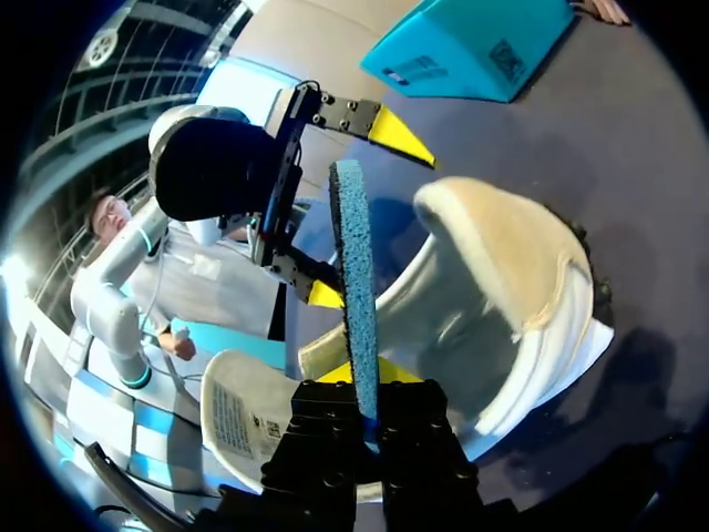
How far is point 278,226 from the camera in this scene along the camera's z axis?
0.162 m

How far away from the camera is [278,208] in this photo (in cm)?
15.6

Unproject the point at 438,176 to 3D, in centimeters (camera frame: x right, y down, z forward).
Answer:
(8.1, -11.5, 25.5)

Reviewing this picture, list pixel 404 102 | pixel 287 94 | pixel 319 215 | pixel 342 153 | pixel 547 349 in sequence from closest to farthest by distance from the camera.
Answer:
pixel 547 349 → pixel 287 94 → pixel 404 102 → pixel 319 215 → pixel 342 153

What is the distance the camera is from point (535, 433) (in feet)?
0.295

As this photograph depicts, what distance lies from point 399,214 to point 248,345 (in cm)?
221.5

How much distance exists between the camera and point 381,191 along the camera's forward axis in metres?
0.372

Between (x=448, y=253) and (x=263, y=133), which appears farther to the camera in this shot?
(x=263, y=133)

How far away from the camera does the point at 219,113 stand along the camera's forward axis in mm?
145

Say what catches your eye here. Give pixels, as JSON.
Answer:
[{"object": "thin black foam insole", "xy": [352, 255]}]

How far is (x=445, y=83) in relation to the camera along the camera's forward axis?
9.54 inches

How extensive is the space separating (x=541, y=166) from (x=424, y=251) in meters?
0.146

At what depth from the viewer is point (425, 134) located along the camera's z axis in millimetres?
310

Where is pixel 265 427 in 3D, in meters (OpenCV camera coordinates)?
(-0.052, 0.077, 0.089)

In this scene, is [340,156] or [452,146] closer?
[452,146]

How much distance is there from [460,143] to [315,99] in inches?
7.74

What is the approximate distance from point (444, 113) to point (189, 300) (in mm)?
970

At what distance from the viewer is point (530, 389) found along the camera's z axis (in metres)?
0.048
